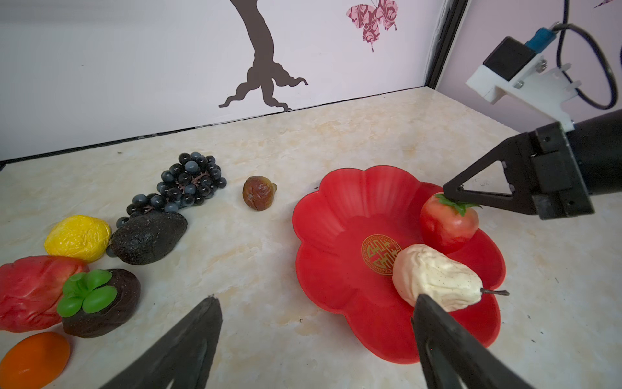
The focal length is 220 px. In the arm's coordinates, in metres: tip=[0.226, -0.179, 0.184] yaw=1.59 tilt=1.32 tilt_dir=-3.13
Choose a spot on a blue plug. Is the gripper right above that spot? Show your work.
Blue plug: pixel (540, 34)
Spot straight below the gripper: (309, 386)
Error right in the picture ≈ 0.202 m
Error up in the picture ≈ 0.189 m
Picture right, in the arm's axes = (cos(yaw), sin(yaw)) = (cos(1.59), sin(1.59)) = (-0.019, 1.000)
Picture up, in the arm's axes = (-sin(yaw), cos(yaw)) = (-1.000, -0.019)
Move = error right · picture right + error up · picture up = 0.202 · (-0.019, 1.000) + 0.189 · (-1.000, -0.019) = (-0.193, 0.198) m
Target = tip + move = (0.226, -0.179) + (-0.193, 0.198) = (0.033, 0.019) m
Length of the move = √((-0.193)² + 0.198²) = 0.277 m
Lined up (within 0.02 m)? 0.277 ≥ 0.02, so no
